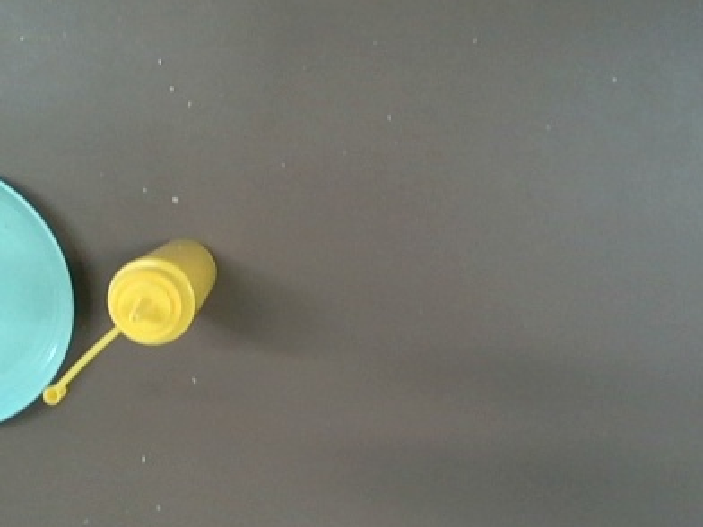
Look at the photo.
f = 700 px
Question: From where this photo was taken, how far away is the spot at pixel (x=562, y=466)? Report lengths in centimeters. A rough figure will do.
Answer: around 55 cm

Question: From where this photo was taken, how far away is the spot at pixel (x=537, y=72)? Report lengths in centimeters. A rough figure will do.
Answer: around 51 cm

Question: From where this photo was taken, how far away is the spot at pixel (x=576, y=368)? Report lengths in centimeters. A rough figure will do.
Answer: around 54 cm

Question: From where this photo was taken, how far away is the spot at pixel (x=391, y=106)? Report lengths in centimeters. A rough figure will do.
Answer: around 50 cm

